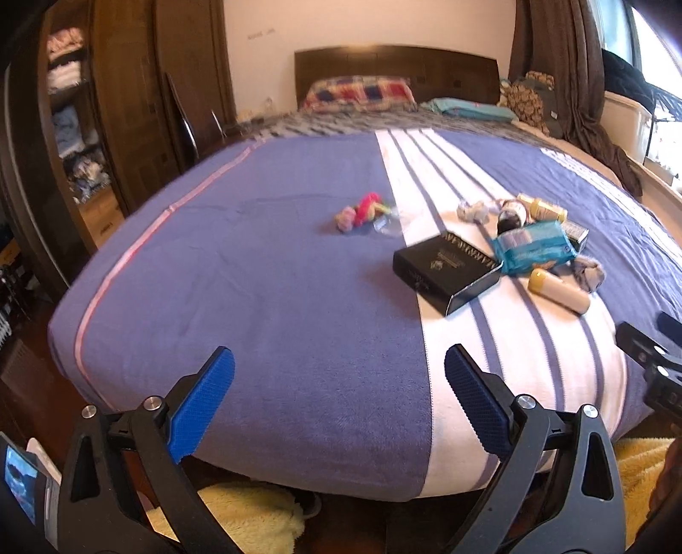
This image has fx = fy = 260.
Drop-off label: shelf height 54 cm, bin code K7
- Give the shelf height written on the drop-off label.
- 54 cm
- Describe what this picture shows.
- A bedroom with a large bed covered in a blue and white striped spread, with a black box, a blue packet and other small items lying on it, and black gripper jaws with blue pads in the foreground.
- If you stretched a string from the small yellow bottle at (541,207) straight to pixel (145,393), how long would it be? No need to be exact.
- 490 mm
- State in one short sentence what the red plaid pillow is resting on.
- The red plaid pillow is on the bed, near the headboard.
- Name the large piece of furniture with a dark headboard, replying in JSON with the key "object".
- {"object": "bed"}
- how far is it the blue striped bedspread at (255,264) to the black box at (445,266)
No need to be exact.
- 183 mm
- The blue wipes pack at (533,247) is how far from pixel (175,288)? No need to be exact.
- 366 mm
